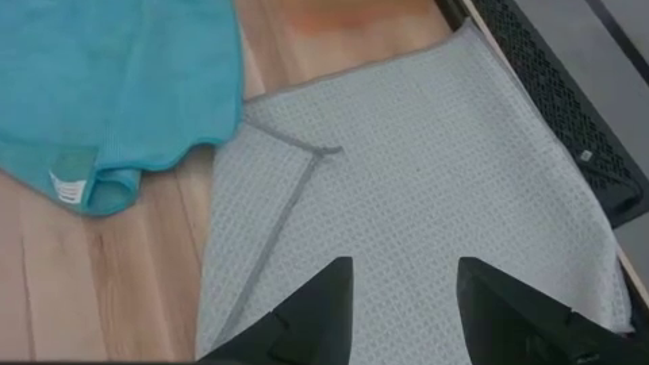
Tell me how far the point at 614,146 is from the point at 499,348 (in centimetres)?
85.6

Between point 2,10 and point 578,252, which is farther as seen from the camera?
point 2,10

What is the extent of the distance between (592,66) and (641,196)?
1197 mm

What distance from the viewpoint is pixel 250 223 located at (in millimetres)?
375

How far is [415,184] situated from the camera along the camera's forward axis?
404 millimetres

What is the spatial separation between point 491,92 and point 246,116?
0.250 metres

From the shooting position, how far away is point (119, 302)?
1.125 feet

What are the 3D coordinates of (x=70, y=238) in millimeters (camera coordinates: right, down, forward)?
(-199, 45, 362)

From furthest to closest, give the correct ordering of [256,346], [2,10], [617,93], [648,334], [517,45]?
[617,93] → [517,45] → [2,10] → [648,334] → [256,346]

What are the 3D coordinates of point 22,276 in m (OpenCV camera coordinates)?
(-0.226, 0.071, 0.346)

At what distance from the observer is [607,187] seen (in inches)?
28.77

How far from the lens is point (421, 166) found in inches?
16.28

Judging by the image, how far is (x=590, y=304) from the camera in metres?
0.348

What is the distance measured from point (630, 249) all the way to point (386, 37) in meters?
1.325

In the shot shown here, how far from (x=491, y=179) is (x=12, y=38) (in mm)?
470

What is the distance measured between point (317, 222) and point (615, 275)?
0.260 metres

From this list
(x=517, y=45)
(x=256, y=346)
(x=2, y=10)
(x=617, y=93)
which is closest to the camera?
(x=256, y=346)

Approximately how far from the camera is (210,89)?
0.425 meters

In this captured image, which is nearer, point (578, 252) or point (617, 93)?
point (578, 252)

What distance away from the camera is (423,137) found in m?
0.428

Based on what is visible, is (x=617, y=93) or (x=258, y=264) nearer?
(x=258, y=264)

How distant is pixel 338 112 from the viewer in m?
0.432

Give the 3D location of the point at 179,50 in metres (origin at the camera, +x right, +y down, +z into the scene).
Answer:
(-0.141, -0.129, 0.448)
